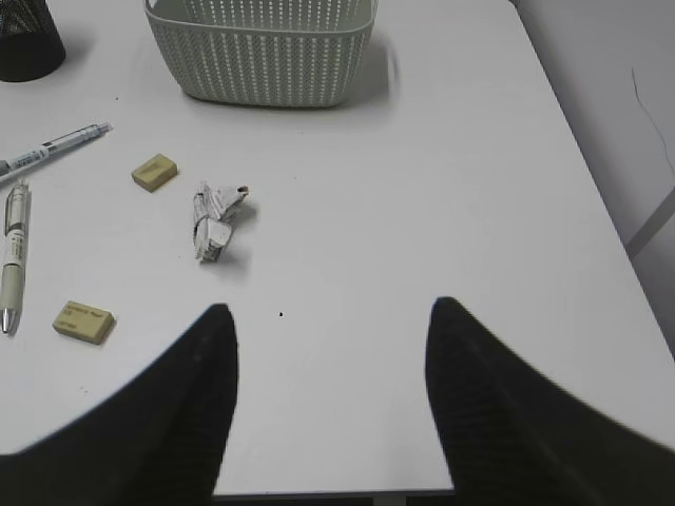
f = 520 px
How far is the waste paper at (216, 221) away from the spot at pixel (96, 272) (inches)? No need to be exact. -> 4 in.
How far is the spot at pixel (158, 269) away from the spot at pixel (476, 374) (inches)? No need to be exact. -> 13 in.
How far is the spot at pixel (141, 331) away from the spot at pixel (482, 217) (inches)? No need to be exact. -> 11 in.
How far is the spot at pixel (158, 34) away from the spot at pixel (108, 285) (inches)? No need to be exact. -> 9 in.
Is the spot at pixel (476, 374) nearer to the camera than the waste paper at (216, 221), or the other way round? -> The spot at pixel (476, 374).
